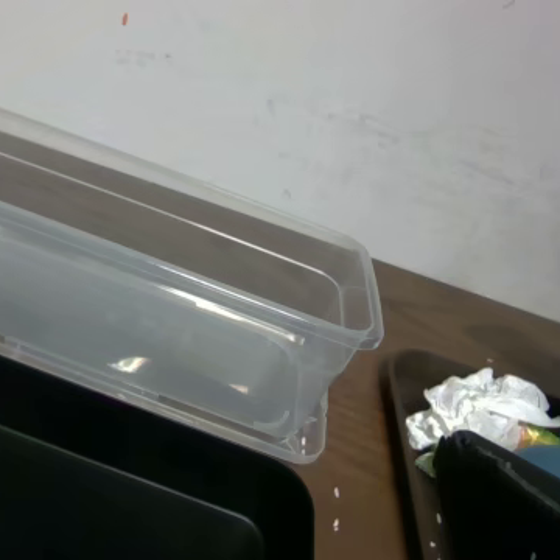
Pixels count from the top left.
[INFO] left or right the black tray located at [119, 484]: Left
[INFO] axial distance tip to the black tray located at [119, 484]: 124 millimeters
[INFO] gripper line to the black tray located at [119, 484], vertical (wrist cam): Down: 144 millimeters
